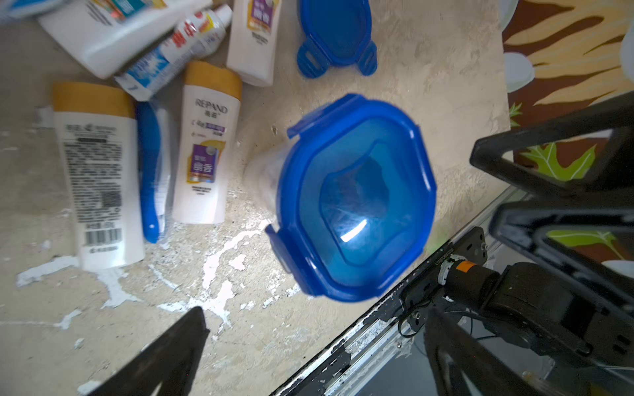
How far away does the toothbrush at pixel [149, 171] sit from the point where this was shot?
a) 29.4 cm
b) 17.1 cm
b
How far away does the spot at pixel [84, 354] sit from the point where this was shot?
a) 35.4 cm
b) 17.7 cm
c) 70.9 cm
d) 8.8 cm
b
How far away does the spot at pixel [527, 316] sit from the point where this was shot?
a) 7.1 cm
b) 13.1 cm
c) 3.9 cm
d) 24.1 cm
d
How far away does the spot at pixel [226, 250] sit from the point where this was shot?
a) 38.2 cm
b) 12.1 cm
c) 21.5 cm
c
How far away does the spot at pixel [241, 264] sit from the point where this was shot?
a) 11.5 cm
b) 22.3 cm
b
